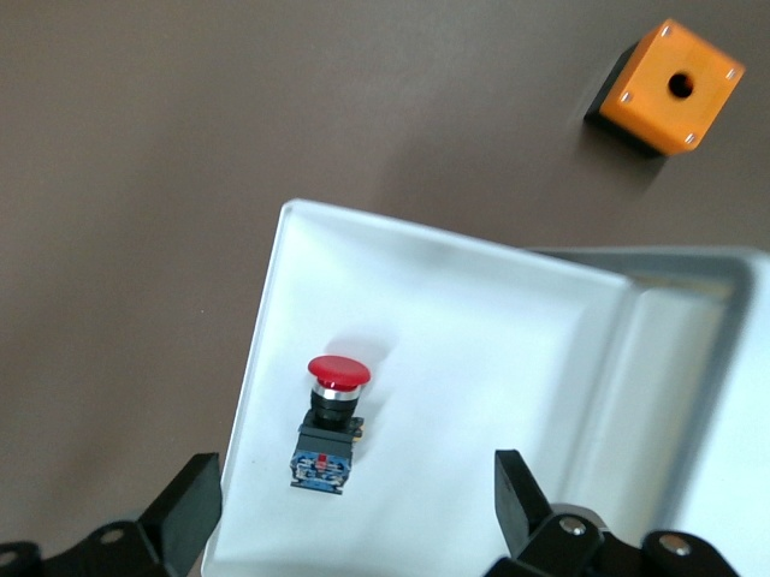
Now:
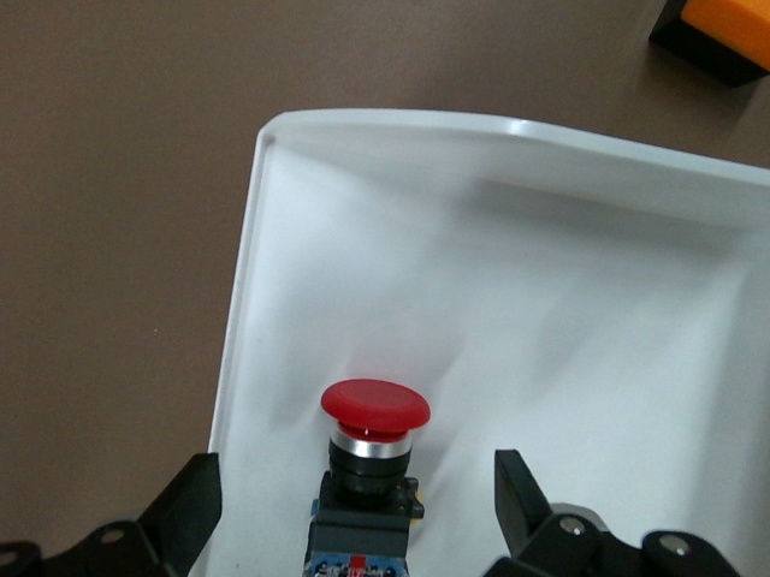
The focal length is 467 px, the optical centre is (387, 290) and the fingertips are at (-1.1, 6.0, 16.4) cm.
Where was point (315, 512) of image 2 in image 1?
[300, 429]
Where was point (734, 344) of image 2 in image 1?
[572, 349]
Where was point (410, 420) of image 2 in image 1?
[359, 380]
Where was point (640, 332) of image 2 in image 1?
[514, 339]
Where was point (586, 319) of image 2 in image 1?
[479, 330]
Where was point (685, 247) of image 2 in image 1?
[546, 289]
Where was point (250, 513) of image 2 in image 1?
[263, 430]
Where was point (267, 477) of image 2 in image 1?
[275, 410]
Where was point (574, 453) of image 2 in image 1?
[465, 408]
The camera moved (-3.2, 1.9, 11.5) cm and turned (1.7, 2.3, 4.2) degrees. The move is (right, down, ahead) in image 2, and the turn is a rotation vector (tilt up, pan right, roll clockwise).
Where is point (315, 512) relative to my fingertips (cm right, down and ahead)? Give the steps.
Same point in image 1: (300, 429)
Lens distortion: small
Corrected for the turn = (300, 429) rotated by (-1.7, -2.3, -4.2) degrees = (291, 452)
Disparity in y = 452 - 512 = -60 px
Pixels from centre = 452 - 290 = 162 px
Depth = (focal length * move down - pixels from centre * move ahead) / disparity = (467 * 1.9 - 162 * 11.5) / (-60) = (887.3 - 1863) / (-60) = -975.7 / (-60) = 16.3 cm
Right of the camera = (x - centre x) * depth / focal length = (315 - 387) * 16.3 / 467 = -2.5 cm
Down from the camera = (y - centre y) * depth / focal length = (512 - 290) * 16.3 / 467 = 7.7 cm
From the fingertips = (right, down, depth) - fingertips = (-2.5, 7.7, 16.3) - (-1.1, 6.0, 16.4) = (-1.4, 1.7, -0.1) cm
Would the fingertips close on that exact spot? maybe
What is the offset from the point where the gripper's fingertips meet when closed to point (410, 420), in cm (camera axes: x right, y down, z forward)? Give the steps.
Same point in image 1: (359, 380)
Lens distortion: small
Corrected for the turn = (359, 380) rotated by (-1.7, -2.3, -4.2) degrees = (347, 397)
Disparity in x = 347 - 410 = -63 px
Pixels from centre = 347 - 387 = -40 px
Depth = (focal length * move right - pixels from centre * move ahead) / disparity = (467 * (-3.2) - (-40) * 11.5) / (-63) = (-1494.4 - (-460)) / (-63) = -1034.4 / (-63) = 16.4 cm
Right of the camera = (x - centre x) * depth / focal length = (410 - 387) * 16.4 / 467 = 0.8 cm
Down from the camera = (y - centre y) * depth / focal length = (420 - 290) * 16.4 / 467 = 4.6 cm
From the fingertips = (right, down, depth) - fingertips = (0.8, 4.6, 16.4) - (-1.1, 6.0, 16.4) = (1.9, -1.4, 0.0) cm
Would the fingertips close on that exact spot? maybe
